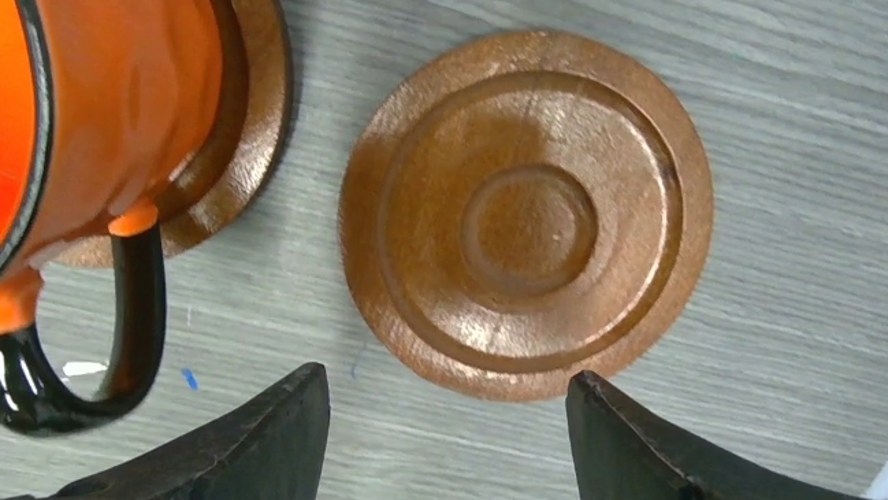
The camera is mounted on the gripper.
To reach the coaster at pixel [527, 192], the hand has to go right.
The orange cup sits 10 centimetres from the gripper's fingertips.
Looking down the gripper's axis, the fingertips are behind the coaster at pixel [527, 192] by 5 centimetres.
